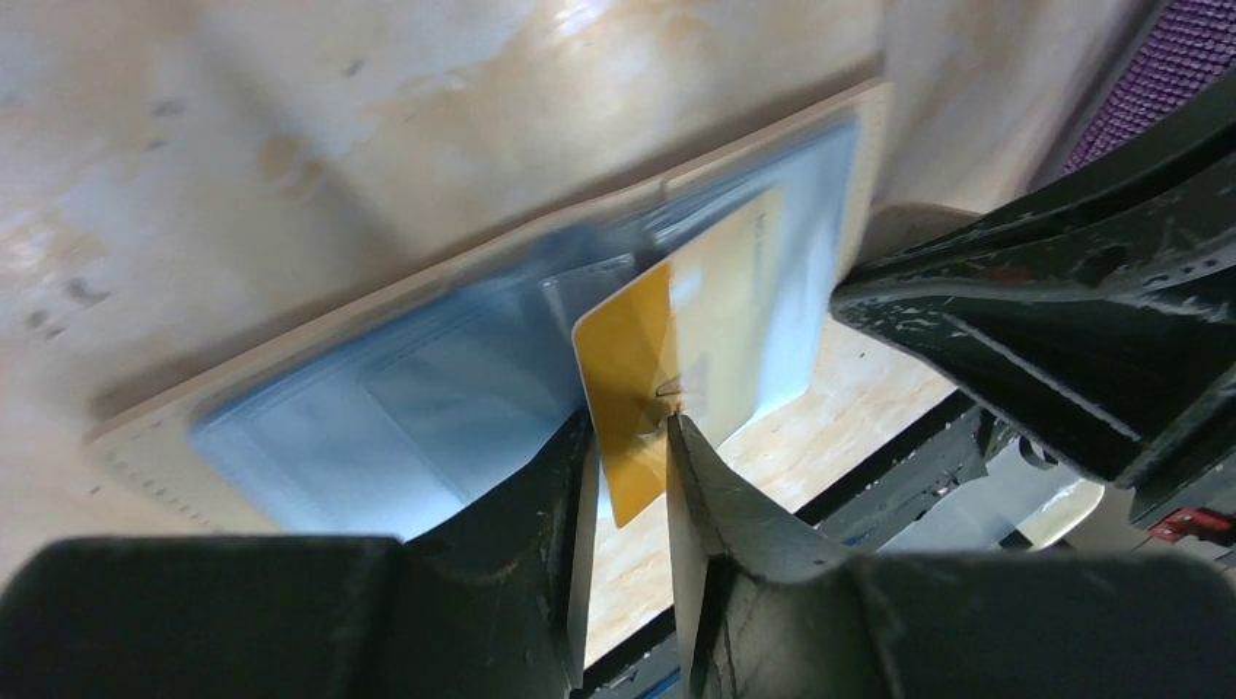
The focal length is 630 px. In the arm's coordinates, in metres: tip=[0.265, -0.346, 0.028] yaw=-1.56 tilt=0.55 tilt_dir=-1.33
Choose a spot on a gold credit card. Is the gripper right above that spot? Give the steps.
Gold credit card: pixel (631, 382)
Where the gripper would land: (628, 431)
Offset right in the picture ≈ 0.001 m
Offset up in the picture ≈ 0.016 m
Picture right, in the arm's axes = (cos(yaw), sin(yaw)) = (cos(-1.56), sin(-1.56)) = (0.011, -1.000)
Picture up, in the arm's axes = (-sin(yaw), cos(yaw)) = (1.000, 0.011)
Move = offset right · picture right + offset up · picture up = 0.001 · (0.011, -1.000) + 0.016 · (1.000, 0.011) = (0.016, -0.001) m
Goal = tip + move = (0.265, -0.346) + (0.016, -0.001) = (0.281, -0.347) m
Length of the move = √(0.016² + (-0.001)²) = 0.016 m
Lined up (within 0.02 m)? 0.016 < 0.02, so yes
